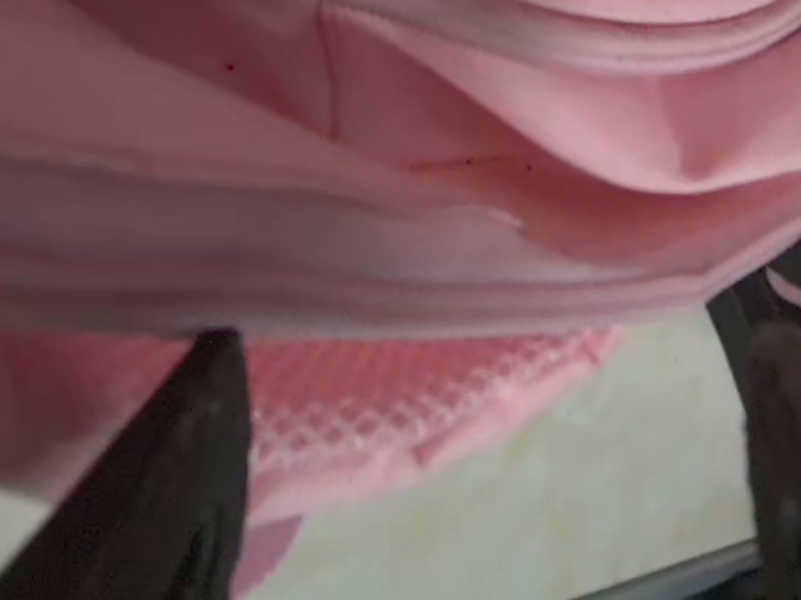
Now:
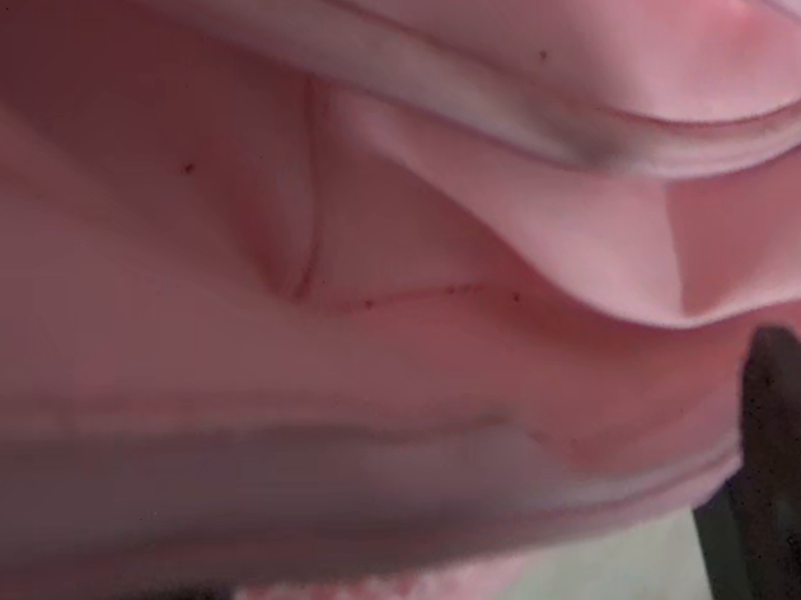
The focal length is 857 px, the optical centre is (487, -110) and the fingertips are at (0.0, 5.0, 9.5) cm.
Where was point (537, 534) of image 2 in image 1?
[530, 306]
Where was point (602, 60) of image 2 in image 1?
out of view
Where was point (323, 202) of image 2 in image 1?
[339, 89]
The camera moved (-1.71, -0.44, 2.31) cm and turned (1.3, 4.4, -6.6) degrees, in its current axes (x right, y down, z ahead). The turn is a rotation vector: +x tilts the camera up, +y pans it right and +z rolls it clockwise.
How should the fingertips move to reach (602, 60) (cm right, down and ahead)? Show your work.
Match in image 1: out of view, so can't triangulate
Estimated depth ≈ 11.2 cm
Right of the camera = (x - centre x) · depth / focal length = (602 - 487) · 11.2 / 857 = 1.5 cm
Down from the camera = (y - centre y) · depth / focal length = (60 - (-110)) · 11.2 / 857 = 2.2 cm
Offset = (right, down, depth) - fingertips = (1.5, 2.2, 11.2) - (0.0, 5.0, 9.5) = (1.5, -2.8, 1.7) cm
If I closed now, would that point be between the fingertips? no
